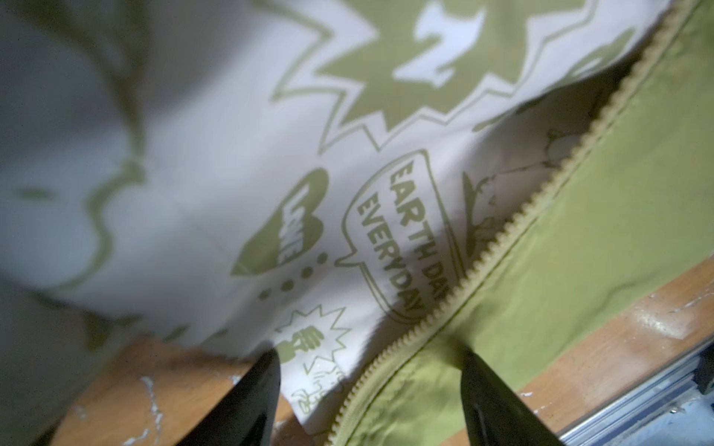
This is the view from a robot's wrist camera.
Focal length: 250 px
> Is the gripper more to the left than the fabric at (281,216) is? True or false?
false
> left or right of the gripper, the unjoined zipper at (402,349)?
right
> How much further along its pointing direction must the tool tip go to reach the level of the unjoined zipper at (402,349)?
0.6 cm
